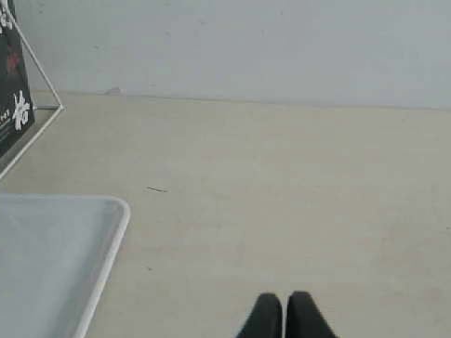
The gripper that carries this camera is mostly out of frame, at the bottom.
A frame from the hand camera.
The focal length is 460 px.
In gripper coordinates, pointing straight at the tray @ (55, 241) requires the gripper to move down.
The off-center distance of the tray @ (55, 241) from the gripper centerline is 20 centimetres to the left.
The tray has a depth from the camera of 39 centimetres.
